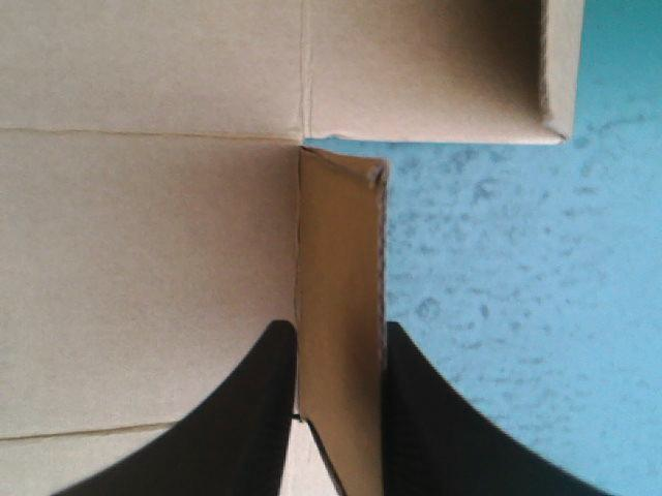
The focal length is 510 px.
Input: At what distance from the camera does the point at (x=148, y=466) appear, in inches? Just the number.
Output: 2.5
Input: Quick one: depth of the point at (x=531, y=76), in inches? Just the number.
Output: 7.3
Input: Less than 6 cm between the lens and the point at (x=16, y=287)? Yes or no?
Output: no
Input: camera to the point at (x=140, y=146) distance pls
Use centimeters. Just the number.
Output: 15.5
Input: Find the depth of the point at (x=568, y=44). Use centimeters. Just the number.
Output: 18.5
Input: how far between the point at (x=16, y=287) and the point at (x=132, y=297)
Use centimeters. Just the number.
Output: 3.3
